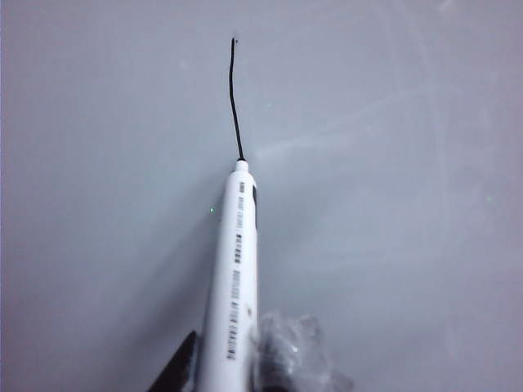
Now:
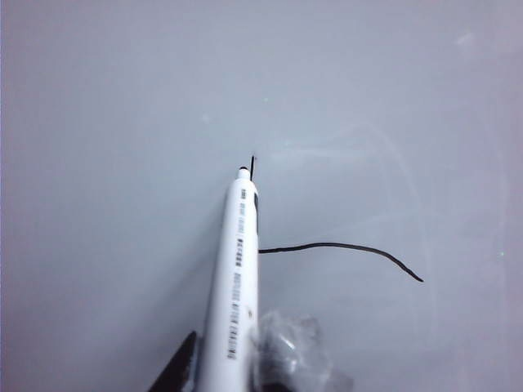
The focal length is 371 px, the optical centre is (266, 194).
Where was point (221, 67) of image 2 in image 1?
out of view
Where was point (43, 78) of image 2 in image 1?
out of view
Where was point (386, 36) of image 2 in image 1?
out of view
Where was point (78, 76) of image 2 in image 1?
out of view
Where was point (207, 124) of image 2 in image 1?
out of view
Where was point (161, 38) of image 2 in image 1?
out of view
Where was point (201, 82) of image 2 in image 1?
out of view
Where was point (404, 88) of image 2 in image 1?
out of view
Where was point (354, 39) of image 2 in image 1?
out of view
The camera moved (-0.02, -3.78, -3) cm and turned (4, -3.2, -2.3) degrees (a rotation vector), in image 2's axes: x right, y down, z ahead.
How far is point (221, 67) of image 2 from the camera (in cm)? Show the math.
Match in image 1: out of view, so can't triangulate
Estimated depth ≈ 17.8 cm
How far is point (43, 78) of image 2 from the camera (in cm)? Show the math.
Match in image 1: out of view, so can't triangulate
Estimated depth ≈ 21.4 cm
